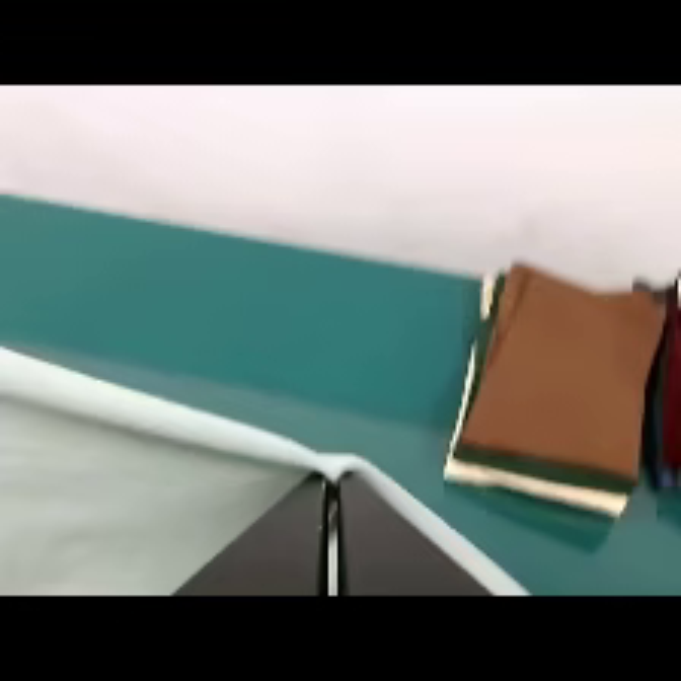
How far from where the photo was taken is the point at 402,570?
0.364ft

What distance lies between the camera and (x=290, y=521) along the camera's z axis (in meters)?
0.132

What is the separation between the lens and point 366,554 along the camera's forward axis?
0.119m

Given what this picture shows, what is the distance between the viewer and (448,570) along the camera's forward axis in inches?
4.37

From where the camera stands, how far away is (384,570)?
0.365ft

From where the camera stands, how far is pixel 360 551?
0.121m

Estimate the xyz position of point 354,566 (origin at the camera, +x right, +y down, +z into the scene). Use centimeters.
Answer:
(1.0, 3.3, 12.1)

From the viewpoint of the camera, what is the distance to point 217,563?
115 mm

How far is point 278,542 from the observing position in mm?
122

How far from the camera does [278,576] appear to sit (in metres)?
0.110
